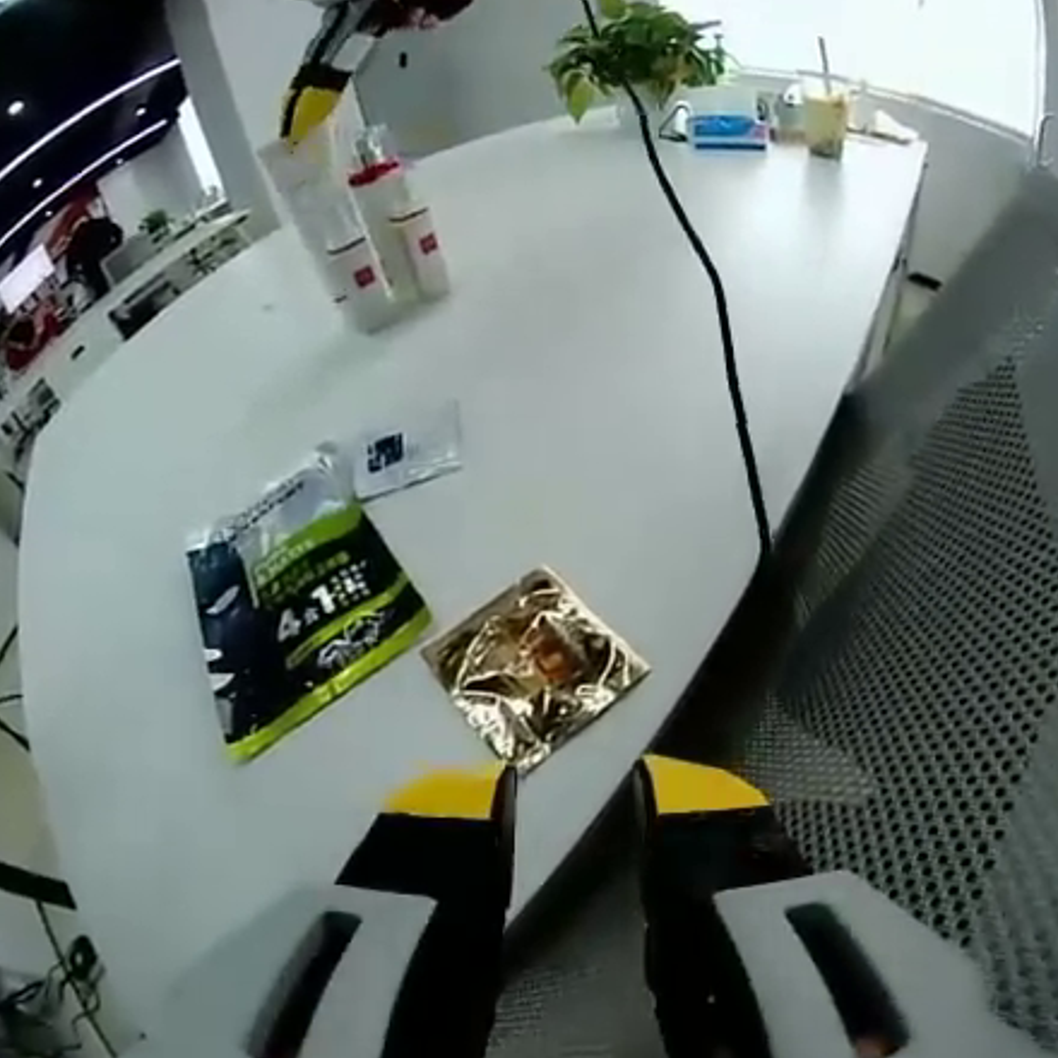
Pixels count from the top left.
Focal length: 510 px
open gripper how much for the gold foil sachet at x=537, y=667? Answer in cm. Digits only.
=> 6.2
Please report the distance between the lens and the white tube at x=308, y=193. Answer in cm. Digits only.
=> 28.8
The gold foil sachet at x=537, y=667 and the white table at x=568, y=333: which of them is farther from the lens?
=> white table
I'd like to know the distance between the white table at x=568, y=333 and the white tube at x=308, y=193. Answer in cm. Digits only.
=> 23.8
